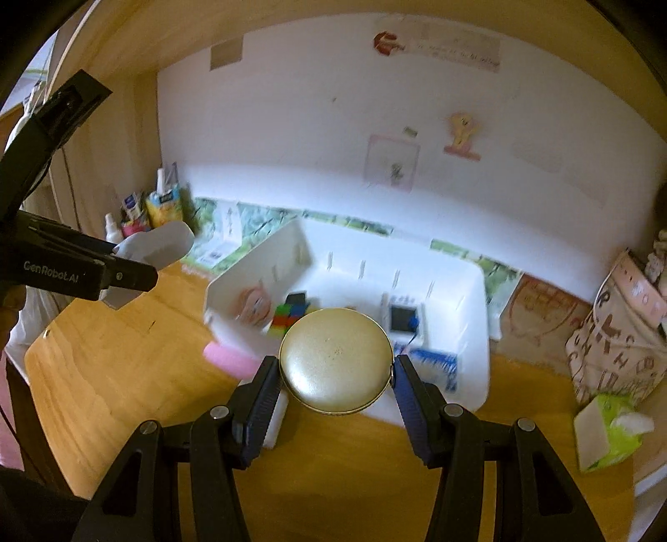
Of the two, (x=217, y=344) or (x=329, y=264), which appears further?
(x=329, y=264)

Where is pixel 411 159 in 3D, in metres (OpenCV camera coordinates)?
(0.099, -0.182, 0.301)

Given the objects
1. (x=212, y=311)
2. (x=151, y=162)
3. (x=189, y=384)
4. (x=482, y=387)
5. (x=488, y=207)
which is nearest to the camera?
(x=482, y=387)

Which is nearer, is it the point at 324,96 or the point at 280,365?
the point at 280,365

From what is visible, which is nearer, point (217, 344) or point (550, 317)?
point (217, 344)

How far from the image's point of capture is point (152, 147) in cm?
41.8

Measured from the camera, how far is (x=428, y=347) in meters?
0.33

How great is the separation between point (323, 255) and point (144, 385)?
35.0 centimetres

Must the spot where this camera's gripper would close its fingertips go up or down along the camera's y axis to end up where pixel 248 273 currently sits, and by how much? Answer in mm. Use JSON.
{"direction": "up", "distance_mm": 66}

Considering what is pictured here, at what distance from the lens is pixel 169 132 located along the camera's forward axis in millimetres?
407

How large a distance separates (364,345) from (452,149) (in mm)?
296

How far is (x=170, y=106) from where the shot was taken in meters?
0.36

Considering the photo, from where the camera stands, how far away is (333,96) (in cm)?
28.1

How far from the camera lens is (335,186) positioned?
36.8 cm

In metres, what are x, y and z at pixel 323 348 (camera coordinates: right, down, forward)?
(-0.006, 0.023, 0.111)

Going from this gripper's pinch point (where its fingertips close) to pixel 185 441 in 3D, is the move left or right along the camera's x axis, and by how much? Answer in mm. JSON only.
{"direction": "left", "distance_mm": 48}

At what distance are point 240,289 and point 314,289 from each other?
0.12 metres

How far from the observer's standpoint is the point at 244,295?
32.8cm

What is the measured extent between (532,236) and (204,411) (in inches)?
18.93

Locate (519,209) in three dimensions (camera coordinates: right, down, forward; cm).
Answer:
(24.7, -11.6, 27.3)

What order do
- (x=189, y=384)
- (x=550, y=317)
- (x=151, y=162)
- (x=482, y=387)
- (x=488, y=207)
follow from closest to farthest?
(x=482, y=387)
(x=189, y=384)
(x=488, y=207)
(x=550, y=317)
(x=151, y=162)

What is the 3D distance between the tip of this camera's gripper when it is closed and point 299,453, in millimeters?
155

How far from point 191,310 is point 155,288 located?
0.398ft

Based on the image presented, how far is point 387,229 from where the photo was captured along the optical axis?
377 millimetres

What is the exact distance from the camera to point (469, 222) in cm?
31.7

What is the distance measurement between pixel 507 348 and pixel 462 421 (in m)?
0.35

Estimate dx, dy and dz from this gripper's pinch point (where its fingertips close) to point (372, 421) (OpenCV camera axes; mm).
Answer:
(37, 99, 122)
